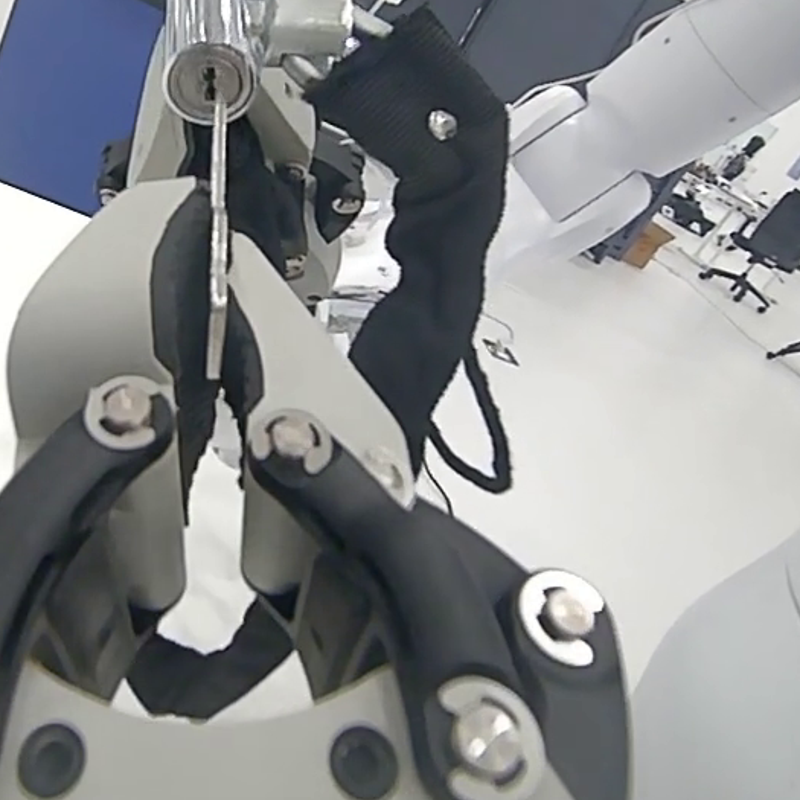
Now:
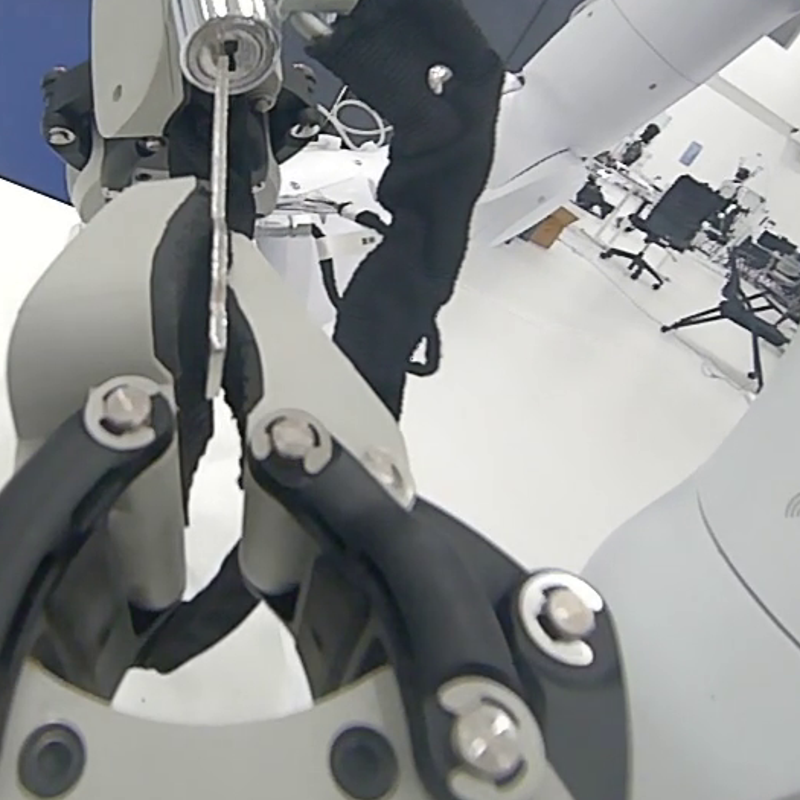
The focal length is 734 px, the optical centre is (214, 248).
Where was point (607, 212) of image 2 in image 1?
[707, 230]
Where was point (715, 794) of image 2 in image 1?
out of view
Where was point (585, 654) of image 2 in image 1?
on the gripper
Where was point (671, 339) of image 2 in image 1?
[778, 366]
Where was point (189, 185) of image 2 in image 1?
on the gripper
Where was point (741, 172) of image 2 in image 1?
out of view
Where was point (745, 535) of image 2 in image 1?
out of view
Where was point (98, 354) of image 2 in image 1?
moved
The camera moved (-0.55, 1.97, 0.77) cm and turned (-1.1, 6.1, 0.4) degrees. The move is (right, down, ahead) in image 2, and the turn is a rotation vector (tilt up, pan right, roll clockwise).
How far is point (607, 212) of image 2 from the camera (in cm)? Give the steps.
In image 1: (707, 230)
Lens distortion: too large to triangulate
Estimated depth ≈ 605.9 cm
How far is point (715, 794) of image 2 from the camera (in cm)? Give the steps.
In image 1: out of view, so can't triangulate
Estimated depth ≈ 27.7 cm
